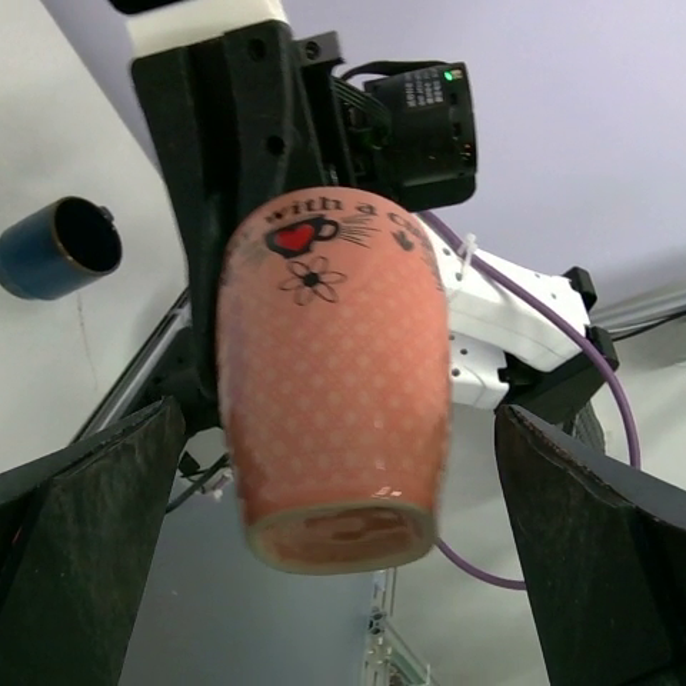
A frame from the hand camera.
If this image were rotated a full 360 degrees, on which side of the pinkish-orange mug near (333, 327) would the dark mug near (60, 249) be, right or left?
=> left
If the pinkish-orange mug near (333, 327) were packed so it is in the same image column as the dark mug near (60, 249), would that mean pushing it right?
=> no
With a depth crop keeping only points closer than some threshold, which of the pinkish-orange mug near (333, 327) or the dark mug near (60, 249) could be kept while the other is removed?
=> the pinkish-orange mug
